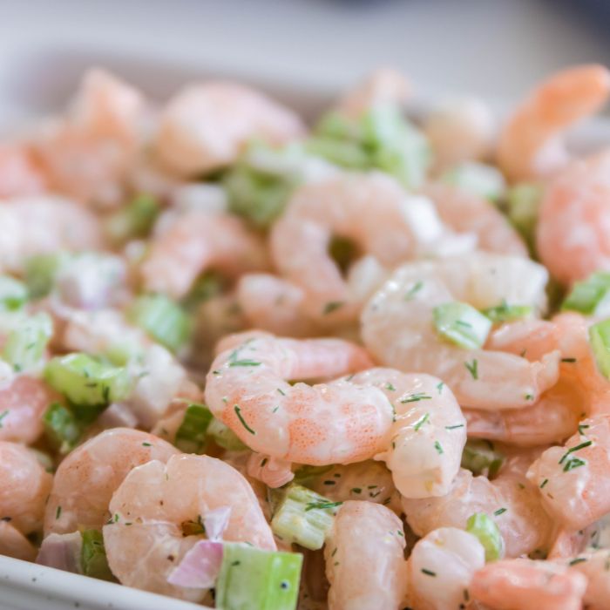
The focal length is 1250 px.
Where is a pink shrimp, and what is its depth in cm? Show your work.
Pixel: (167, 512)
Endpoints: (106, 554), (247, 483)
Size in pixels = √((247 - 106)² + (554 - 483)²) = 158 px
Real size ≈ 3.1 cm
Distance from the camera = focal length × real size / size in pixels = 1250 × 3.1 / 158 = 24.5 cm
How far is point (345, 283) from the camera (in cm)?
31.8
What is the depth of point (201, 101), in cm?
38.4
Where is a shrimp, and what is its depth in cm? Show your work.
Pixel: (443, 359)
Endpoints: (376, 293), (557, 369)
Size in pixels = √((557 - 376)² + (369 - 293)²) = 196 px
Real size ≈ 4.5 cm
Distance from the camera = focal length × real size / size in pixels = 1250 × 4.5 / 196 = 28.7 cm
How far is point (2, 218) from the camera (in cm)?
34.2
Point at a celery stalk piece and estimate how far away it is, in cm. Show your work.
Pixel: (87, 382)
Endpoints: (44, 369), (127, 394)
Size in pixels = √((127 - 44)² + (394 - 369)²) = 87 px
Real size ≈ 2.0 cm
Distance from the camera = focal length × real size / size in pixels = 1250 × 2.0 / 87 = 28.7 cm
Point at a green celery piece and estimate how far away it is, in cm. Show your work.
Pixel: (303, 518)
Endpoints: (285, 491), (322, 545)
Size in pixels = √((322 - 285)² + (545 - 491)²) = 65 px
Real size ≈ 1.3 cm
Distance from the camera = focal length × real size / size in pixels = 1250 × 1.3 / 65 = 25.0 cm
